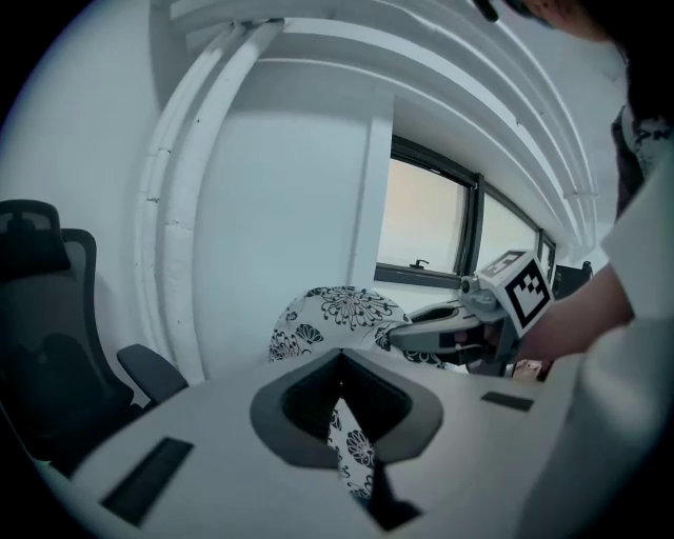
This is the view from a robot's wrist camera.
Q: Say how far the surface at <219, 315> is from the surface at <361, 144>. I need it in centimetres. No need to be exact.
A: Approx. 86 centimetres.
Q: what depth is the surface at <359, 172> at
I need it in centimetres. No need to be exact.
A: Approx. 51 centimetres.
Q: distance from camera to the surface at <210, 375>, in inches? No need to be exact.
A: Approx. 23 inches.
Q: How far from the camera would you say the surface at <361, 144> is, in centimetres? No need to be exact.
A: Approx. 49 centimetres.
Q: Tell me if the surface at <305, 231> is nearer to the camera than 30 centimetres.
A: Nope.
